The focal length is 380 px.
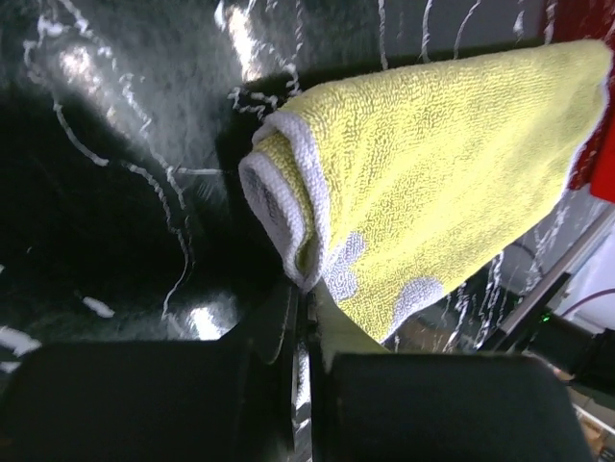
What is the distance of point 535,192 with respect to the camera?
245 millimetres

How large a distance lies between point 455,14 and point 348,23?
63 millimetres

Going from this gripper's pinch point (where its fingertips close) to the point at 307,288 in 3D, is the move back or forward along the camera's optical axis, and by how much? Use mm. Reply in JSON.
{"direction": "back", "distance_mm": 29}

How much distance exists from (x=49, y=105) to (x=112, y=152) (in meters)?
0.02

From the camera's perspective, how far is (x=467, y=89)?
0.15m

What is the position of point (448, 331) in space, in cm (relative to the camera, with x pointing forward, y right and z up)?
(31.1, 11.6, -8.1)

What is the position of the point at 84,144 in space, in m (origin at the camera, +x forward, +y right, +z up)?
(0.087, -0.053, 0.021)

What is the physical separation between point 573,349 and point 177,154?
1.712 ft

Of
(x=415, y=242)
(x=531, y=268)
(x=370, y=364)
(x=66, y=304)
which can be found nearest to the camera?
(x=370, y=364)

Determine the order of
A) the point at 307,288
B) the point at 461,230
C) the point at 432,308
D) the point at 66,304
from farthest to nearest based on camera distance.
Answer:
the point at 432,308 → the point at 461,230 → the point at 307,288 → the point at 66,304

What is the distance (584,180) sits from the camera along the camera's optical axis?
39.8cm

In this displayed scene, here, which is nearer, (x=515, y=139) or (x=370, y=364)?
(x=370, y=364)

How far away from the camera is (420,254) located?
186 millimetres

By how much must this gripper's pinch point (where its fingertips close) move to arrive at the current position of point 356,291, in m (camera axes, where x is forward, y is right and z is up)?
(0.015, 0.022, -0.005)

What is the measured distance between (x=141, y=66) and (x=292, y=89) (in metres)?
0.05

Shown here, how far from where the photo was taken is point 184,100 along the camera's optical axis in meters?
0.10

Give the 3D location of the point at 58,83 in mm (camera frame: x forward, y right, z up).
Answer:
(79, -54, 32)

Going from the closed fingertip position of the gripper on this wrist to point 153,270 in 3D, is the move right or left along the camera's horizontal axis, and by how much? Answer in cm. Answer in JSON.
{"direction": "left", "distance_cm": 4.5}

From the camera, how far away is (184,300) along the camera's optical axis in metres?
0.12

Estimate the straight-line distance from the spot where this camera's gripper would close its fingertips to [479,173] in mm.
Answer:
107

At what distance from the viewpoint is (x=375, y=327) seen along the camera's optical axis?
0.571 feet

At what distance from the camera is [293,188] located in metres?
0.11

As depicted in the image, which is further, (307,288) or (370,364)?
(307,288)

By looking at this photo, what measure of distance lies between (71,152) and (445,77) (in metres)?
0.12

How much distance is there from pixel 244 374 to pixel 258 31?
97mm

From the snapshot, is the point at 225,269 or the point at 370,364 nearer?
the point at 370,364

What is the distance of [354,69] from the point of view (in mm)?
131
